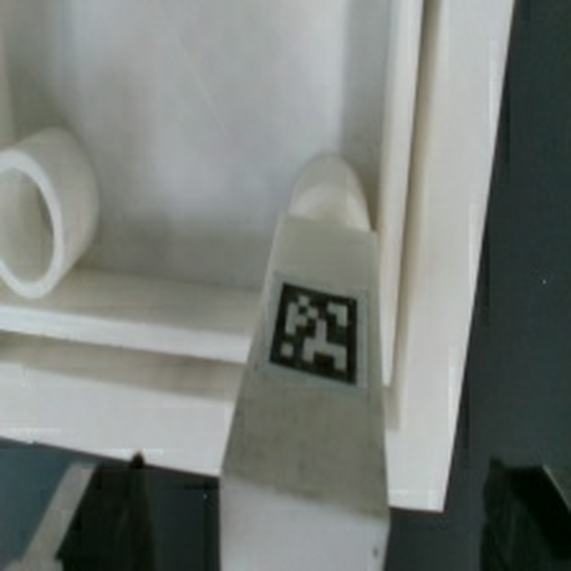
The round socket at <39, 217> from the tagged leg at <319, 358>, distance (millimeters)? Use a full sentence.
The distance separating the round socket at <39, 217> and the tagged leg at <319, 358> is roughly 143 mm.
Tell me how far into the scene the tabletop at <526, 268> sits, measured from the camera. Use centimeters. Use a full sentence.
The tabletop at <526, 268> is at a depth of 16.9 cm.
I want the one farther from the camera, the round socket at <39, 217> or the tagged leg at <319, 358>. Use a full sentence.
Of the round socket at <39, 217> and the tagged leg at <319, 358>, the more remote from the camera is the round socket.
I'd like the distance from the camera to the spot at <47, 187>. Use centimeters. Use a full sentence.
The spot at <47, 187> sits 15.3 cm from the camera.
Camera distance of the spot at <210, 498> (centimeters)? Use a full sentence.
The spot at <210, 498> sits 21.0 cm from the camera.
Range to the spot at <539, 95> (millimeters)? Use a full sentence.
The range from the camera to the spot at <539, 95> is 154 mm.
